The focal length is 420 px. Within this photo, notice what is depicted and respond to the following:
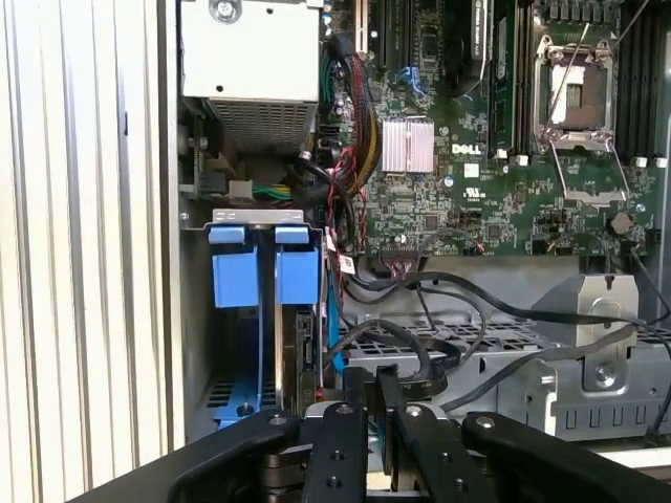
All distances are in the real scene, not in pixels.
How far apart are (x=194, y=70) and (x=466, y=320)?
29.8 cm

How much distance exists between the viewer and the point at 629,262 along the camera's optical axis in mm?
386

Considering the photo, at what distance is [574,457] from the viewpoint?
86mm

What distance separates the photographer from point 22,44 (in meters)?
0.32

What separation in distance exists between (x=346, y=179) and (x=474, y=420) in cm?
20.9

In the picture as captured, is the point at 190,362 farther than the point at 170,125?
Yes

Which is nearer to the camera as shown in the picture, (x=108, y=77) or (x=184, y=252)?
(x=184, y=252)

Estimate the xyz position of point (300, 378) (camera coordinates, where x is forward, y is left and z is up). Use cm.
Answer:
(21.7, 1.8, -6.4)

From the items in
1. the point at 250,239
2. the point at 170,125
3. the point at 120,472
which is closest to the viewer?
the point at 170,125

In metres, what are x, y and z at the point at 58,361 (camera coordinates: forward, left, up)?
(0.336, 0.226, -0.085)

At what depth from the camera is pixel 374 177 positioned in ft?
1.14

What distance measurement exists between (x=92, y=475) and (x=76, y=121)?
11.50 inches

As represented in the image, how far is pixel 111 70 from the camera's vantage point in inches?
12.98

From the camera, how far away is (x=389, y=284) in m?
0.35

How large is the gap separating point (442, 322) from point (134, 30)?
356 millimetres

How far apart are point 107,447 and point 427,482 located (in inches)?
14.16

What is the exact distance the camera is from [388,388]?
0.13 meters

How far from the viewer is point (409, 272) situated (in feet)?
1.16

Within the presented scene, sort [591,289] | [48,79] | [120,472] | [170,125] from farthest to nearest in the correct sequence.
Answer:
[120,472] → [48,79] → [591,289] → [170,125]

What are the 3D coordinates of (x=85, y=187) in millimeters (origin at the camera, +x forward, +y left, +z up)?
(331, 201, 56)

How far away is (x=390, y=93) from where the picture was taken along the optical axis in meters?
0.34

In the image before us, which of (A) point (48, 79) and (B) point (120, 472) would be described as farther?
(B) point (120, 472)

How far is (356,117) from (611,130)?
10.07 inches
